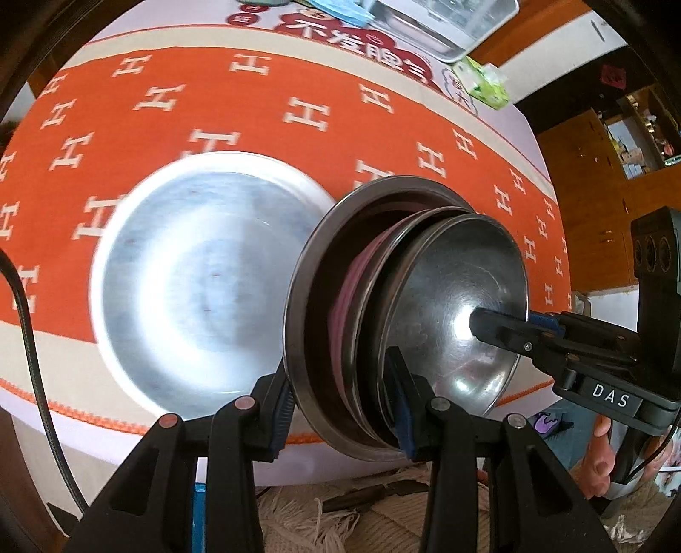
Which is closer: the spot at 520,244, the large shallow steel plate at 199,276? large shallow steel plate at 199,276
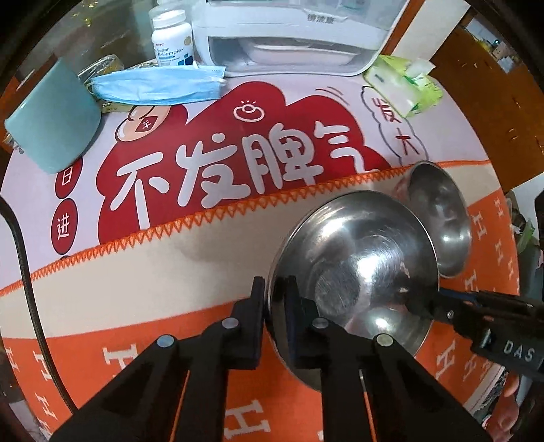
Which is closer: the spot at 280,384, the spot at 174,81? spot at 280,384
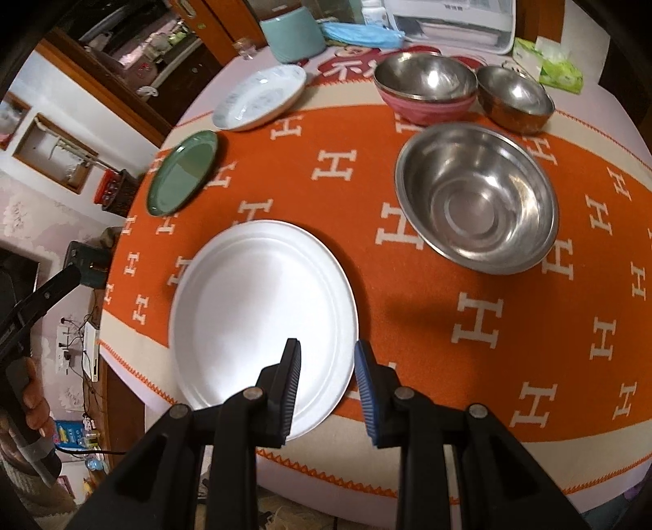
Which is closer: the large steel bowl at 477,198, the spot at 311,128? large steel bowl at 477,198
